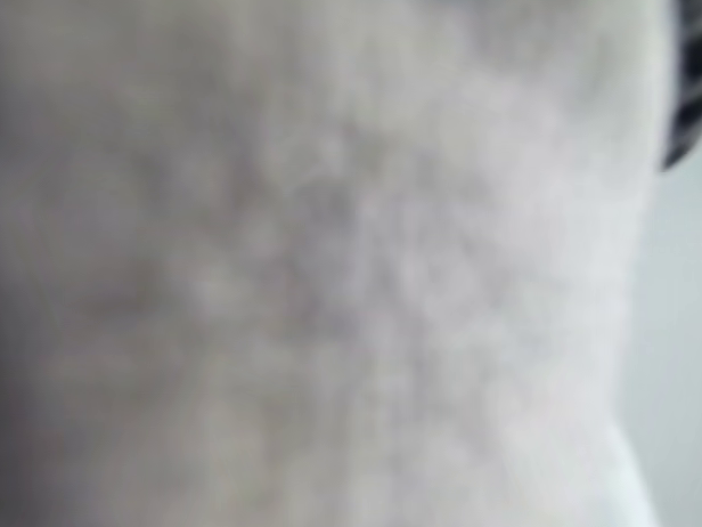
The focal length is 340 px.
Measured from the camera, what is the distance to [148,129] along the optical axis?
44 millimetres

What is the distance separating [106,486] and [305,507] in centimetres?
2.5

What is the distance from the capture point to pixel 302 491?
0.047 meters

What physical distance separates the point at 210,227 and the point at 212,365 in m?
0.018

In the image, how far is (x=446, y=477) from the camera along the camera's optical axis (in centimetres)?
5.3

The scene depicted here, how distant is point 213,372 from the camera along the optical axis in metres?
0.045

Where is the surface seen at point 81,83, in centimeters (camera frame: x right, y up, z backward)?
(-3.2, 2.1, -4.3)

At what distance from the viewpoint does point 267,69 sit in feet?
0.155

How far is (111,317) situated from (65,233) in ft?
0.037

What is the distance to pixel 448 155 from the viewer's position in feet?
0.245

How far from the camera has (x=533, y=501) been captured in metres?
0.057

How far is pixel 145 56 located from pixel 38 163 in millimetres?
18

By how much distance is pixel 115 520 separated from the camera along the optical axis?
0.042 meters

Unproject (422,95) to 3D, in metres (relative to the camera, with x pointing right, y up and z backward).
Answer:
(0.015, 0.036, -0.073)

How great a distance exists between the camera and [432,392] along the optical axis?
0.052m

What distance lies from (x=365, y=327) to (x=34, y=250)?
41 mm

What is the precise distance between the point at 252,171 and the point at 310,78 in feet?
0.051

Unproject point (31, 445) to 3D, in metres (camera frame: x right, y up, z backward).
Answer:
(-0.037, -0.021, -0.040)
